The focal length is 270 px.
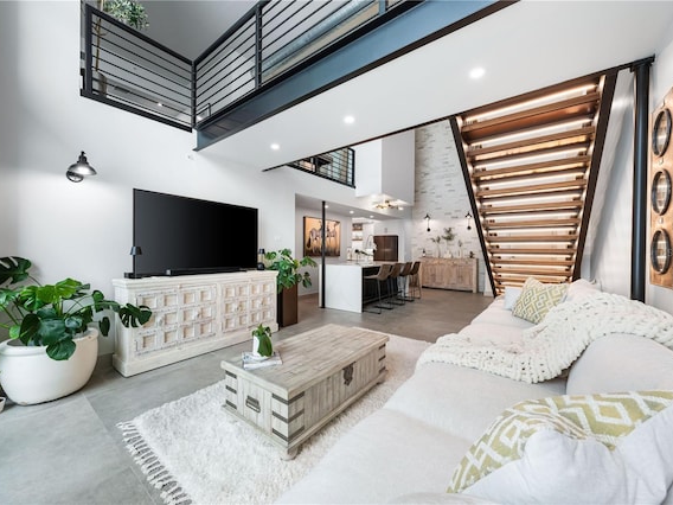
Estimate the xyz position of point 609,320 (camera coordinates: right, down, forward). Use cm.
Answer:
(130, 32, 134)

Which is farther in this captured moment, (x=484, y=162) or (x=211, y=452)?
(x=484, y=162)

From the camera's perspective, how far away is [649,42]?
1.79 meters

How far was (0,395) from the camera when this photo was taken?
2.12 m

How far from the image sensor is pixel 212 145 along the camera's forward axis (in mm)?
3450

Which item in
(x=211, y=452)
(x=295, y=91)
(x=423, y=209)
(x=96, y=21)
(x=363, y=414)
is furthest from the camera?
(x=423, y=209)

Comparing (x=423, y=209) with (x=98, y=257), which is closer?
(x=98, y=257)

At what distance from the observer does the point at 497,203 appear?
3591mm

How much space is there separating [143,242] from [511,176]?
4.21m

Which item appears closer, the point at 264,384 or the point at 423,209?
the point at 264,384

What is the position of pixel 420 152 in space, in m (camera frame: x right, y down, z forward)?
(2.72, -3.29, 9.04)

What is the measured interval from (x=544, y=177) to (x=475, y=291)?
17.9ft

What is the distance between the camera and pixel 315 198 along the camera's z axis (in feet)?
18.6

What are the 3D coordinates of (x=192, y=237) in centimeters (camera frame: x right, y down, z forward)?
(-178, -18, 333)

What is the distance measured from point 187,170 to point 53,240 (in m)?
1.56

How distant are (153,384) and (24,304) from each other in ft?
3.75

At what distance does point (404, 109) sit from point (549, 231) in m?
2.62

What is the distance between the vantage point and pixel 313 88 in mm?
2294

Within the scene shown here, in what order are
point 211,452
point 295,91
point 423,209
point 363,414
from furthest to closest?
1. point 423,209
2. point 295,91
3. point 363,414
4. point 211,452

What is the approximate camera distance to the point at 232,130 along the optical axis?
3.09 meters

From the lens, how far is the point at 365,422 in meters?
1.15

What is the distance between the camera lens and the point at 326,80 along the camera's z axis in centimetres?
221

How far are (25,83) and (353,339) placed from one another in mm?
3706
